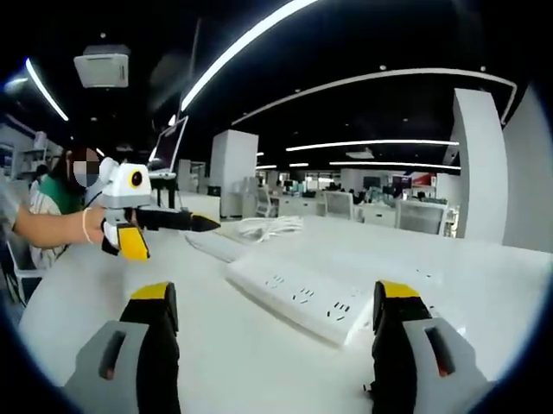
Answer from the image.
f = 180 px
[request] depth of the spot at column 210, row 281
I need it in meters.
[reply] 0.249 m
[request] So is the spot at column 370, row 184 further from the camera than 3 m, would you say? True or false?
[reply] true
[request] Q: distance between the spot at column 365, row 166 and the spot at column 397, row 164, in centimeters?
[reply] 103.7 cm
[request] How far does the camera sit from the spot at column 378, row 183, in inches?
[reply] 183.8 in
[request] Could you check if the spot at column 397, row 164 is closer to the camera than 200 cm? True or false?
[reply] false
